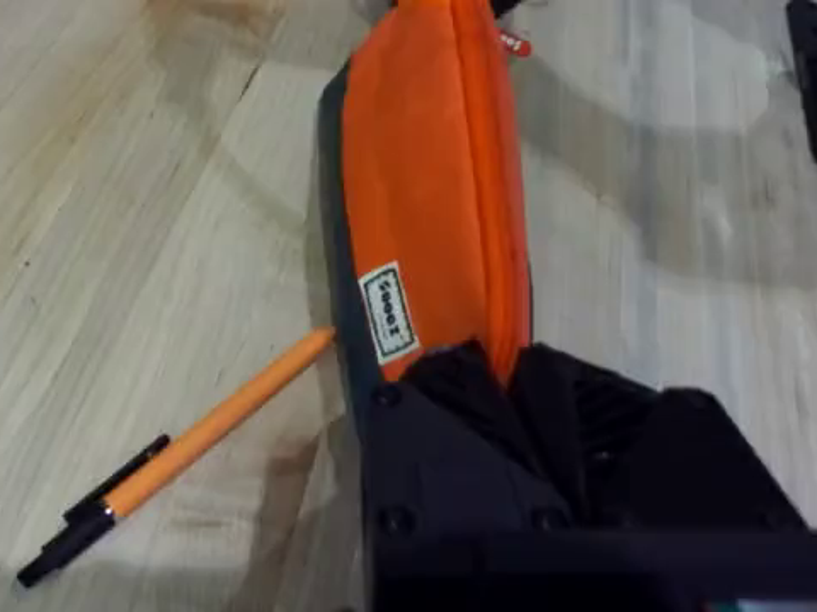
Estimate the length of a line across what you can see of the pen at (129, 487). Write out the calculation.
Actual span ~ 14.3 cm
Edge pixels: (17, 577), (328, 328)
Span in the image = sqrt((328 - 17)**2 + (577 - 328)**2) = 398 px
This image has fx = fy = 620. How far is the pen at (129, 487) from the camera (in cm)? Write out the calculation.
Depth = focal length * actual span / span in the image = 620 * 14.3 / 398 = 22.3 cm
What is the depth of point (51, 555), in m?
0.206
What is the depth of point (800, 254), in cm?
39.6
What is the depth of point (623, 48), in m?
0.442
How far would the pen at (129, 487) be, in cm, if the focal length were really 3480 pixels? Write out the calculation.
Depth = focal length * actual span / span in the image = 3480 * 14.3 / 398 = 125.0 cm
